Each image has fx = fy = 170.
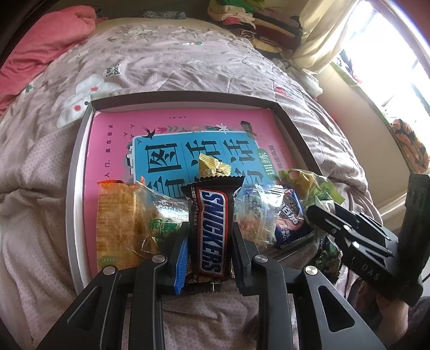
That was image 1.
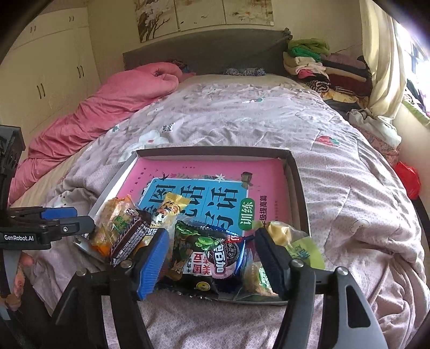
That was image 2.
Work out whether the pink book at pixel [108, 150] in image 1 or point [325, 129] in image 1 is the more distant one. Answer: Looks like point [325, 129] in image 1.
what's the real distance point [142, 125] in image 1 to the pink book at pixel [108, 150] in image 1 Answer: roughly 56 mm
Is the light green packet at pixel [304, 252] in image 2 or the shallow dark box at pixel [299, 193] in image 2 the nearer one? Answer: The light green packet is closer.
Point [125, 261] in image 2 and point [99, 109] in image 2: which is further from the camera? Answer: Point [99, 109] in image 2 is the farther one.
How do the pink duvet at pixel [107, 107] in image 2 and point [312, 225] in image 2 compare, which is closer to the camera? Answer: Point [312, 225] in image 2 is nearer.
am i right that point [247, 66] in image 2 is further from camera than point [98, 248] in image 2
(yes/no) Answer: yes
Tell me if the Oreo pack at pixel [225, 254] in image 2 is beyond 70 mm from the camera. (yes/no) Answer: yes
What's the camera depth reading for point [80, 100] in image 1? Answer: Approximately 173 mm.
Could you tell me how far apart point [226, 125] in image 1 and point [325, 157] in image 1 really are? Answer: ~190 mm
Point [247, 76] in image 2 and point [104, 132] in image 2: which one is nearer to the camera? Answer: Going with point [104, 132] in image 2.
